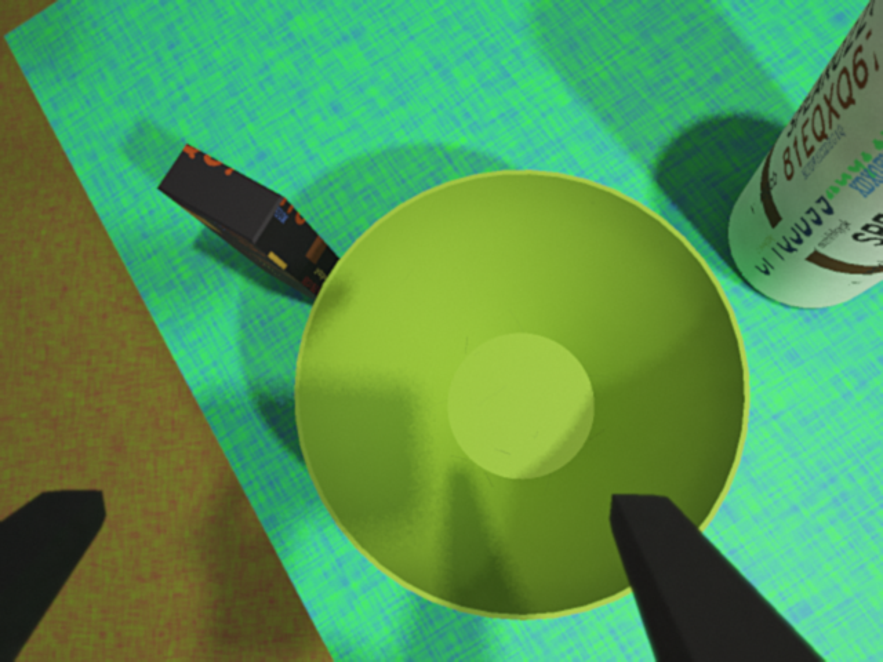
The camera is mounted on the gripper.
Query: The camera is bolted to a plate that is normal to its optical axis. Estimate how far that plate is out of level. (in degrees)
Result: 15 deg.
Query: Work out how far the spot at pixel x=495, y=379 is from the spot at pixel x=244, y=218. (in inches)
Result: 4.2 inches.
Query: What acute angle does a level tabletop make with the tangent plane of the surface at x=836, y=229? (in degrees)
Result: 90 deg.
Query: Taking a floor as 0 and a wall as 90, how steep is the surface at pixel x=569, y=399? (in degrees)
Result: 0 deg.
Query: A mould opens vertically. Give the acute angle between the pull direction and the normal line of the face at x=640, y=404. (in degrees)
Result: 55 deg.
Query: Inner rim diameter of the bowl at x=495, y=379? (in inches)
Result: 4.8 inches.
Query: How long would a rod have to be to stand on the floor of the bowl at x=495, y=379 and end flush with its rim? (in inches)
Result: 2.3 inches.
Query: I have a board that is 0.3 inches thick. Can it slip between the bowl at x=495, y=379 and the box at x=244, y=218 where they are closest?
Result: Yes.
